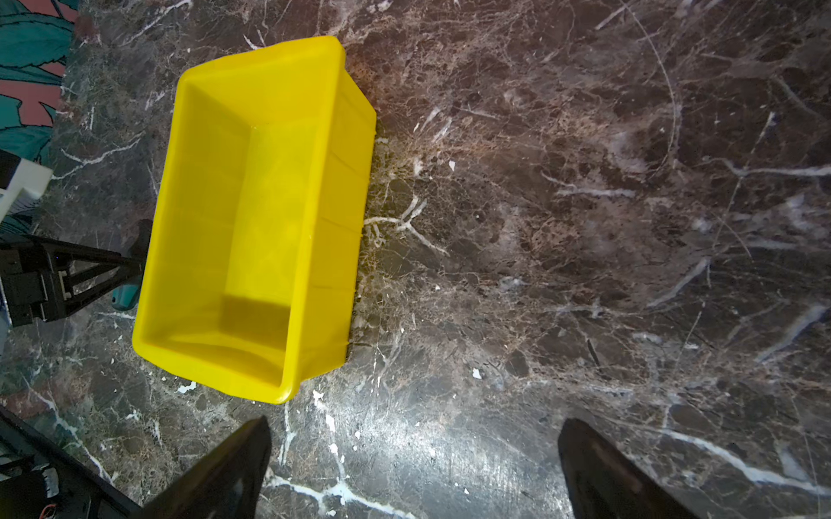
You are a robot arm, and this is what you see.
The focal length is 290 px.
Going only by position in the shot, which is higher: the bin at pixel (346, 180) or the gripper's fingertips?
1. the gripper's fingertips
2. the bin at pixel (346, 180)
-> 2.
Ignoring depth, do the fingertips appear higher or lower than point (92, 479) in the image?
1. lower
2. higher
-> 2.
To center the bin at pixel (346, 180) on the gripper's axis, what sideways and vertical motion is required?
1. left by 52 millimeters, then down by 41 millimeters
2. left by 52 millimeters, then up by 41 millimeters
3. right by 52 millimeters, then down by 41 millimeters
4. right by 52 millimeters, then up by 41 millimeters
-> 2.
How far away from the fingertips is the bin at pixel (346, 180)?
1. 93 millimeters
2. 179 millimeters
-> 2.
